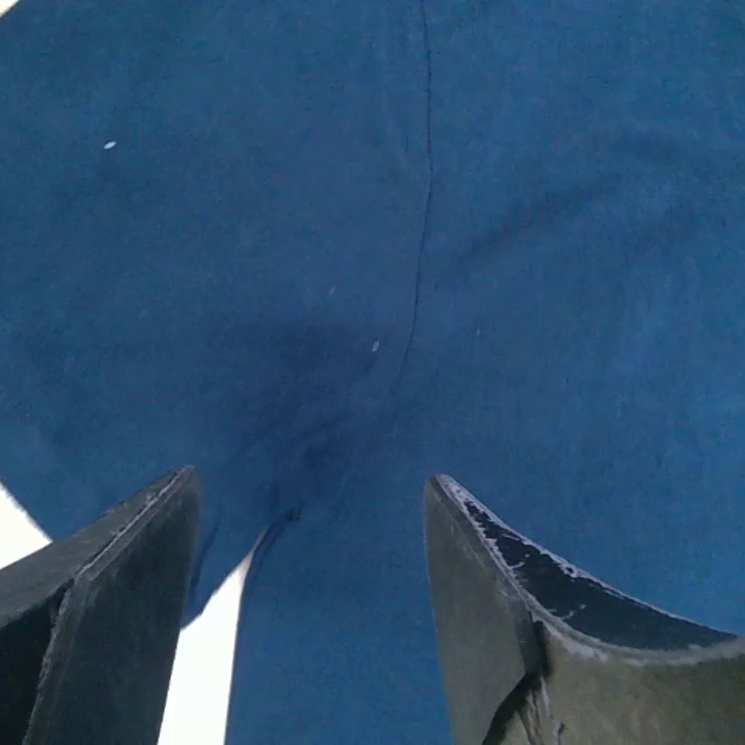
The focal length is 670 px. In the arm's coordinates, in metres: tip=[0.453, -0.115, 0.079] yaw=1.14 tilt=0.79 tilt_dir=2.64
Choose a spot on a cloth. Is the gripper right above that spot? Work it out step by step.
Cloth: at (332, 249)
Spot straight below the gripper: (304, 444)
Error right in the image ≈ 0.008 m
Error up in the image ≈ 0.059 m
Image right, in the arm's axes = (cos(yaw), sin(yaw)) = (cos(1.14), sin(1.14)) = (0.418, 0.909)
Image up, in the arm's axes = (-sin(yaw), cos(yaw)) = (-0.909, 0.418)
Move = error right × image right + error up × image up = 0.008 × (0.418, 0.909) + 0.059 × (-0.909, 0.418) = (-0.050, 0.032) m
Goal = tip + move = (0.453, -0.115) + (-0.050, 0.032) = (0.403, -0.083) m
Length of the move = √((-0.050)² + 0.032²) = 0.059 m
Lined up (within 0.02 m)? 0.059 ≥ 0.02, so no
